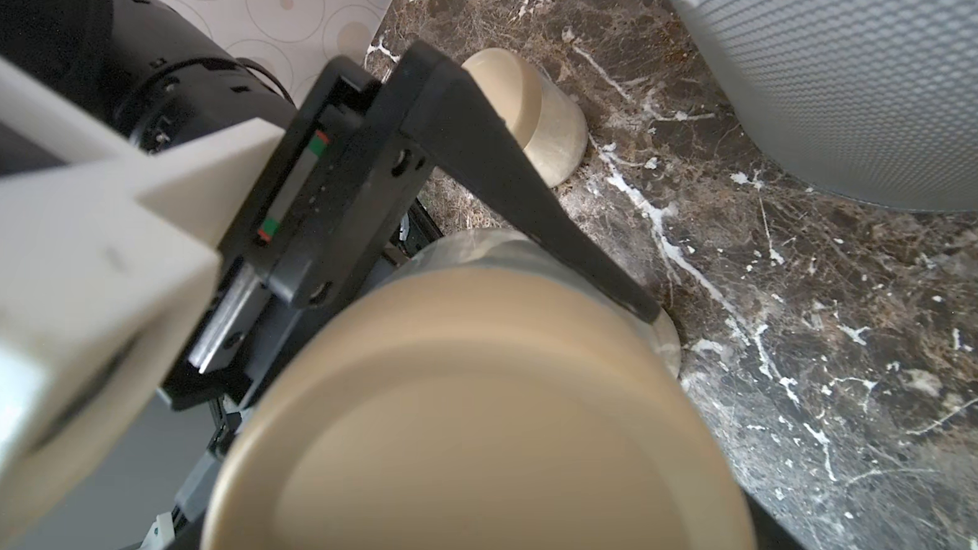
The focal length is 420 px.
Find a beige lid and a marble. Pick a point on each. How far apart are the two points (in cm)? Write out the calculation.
Beige lid: at (504, 76), depth ≈ 29.9 cm
Marble: at (880, 332), depth ≈ 24.5 cm
Offset in the image plane ≈ 27.1 cm
Depth offset = 29.9 - 24.5 = 5.4 cm
Total distance = √(offset in the image plane² + depth offset²) = √(27.1² + 5.4²) = 27.6 cm
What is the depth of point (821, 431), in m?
0.256
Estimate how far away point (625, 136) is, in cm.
35.4
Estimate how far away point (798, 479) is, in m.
0.260
